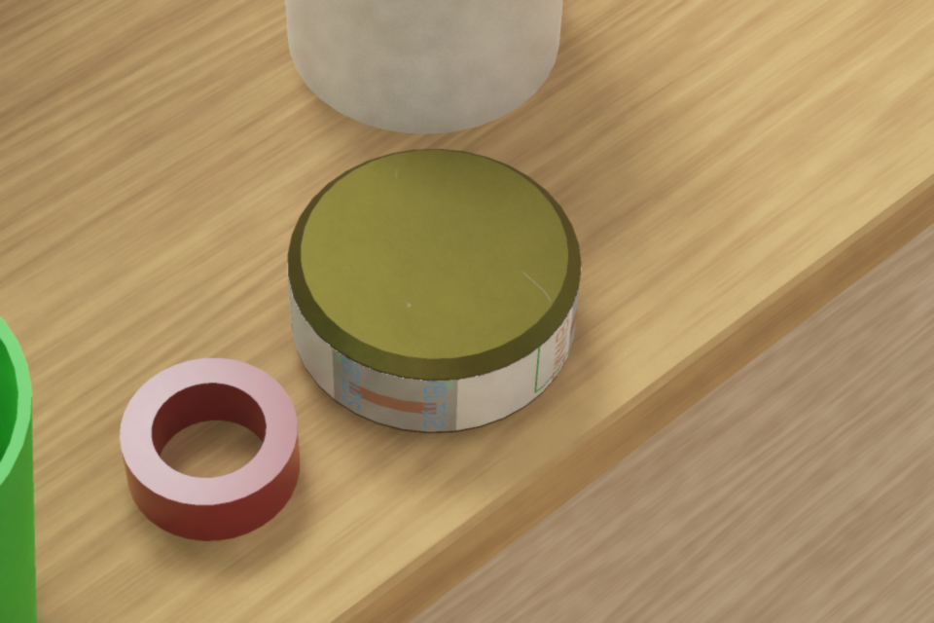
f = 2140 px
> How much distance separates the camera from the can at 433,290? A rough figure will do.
~606 mm
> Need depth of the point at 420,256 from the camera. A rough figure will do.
~613 mm
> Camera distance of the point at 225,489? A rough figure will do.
~583 mm
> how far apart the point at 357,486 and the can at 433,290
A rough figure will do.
~60 mm
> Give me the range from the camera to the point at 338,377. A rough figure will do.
~608 mm
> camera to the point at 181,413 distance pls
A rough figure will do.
~611 mm
